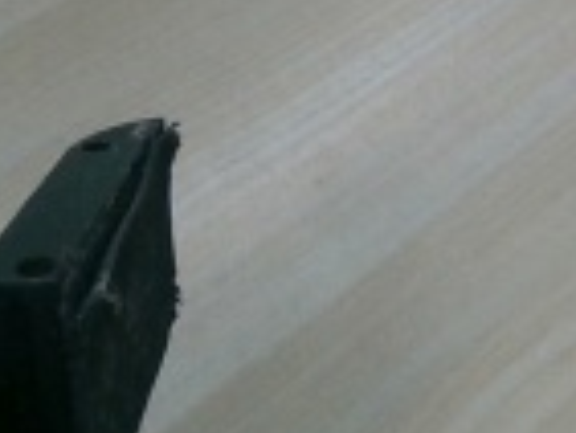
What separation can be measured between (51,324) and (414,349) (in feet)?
0.33

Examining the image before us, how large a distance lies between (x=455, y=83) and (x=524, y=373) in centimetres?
6.0

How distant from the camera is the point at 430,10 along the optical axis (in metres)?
0.19

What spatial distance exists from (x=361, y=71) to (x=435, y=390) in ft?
0.21

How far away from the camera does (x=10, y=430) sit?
71 mm

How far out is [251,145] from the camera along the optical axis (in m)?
0.17

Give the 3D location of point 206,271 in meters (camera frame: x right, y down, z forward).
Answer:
(-0.014, 0.009, 0.161)

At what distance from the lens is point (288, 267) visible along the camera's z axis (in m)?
0.16

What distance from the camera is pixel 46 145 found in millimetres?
166

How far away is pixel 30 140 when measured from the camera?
0.17 m

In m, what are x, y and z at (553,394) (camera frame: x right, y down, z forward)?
(0.048, 0.032, 0.161)

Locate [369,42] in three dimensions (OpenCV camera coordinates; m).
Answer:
(0.017, -0.037, 0.184)

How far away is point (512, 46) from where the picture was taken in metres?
0.19

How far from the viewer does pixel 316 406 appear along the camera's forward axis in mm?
155

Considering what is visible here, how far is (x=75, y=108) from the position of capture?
0.17 meters

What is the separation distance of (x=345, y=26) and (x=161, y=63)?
3.9cm

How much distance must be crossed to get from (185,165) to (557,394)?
8.0 centimetres

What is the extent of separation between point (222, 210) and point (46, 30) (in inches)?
2.02
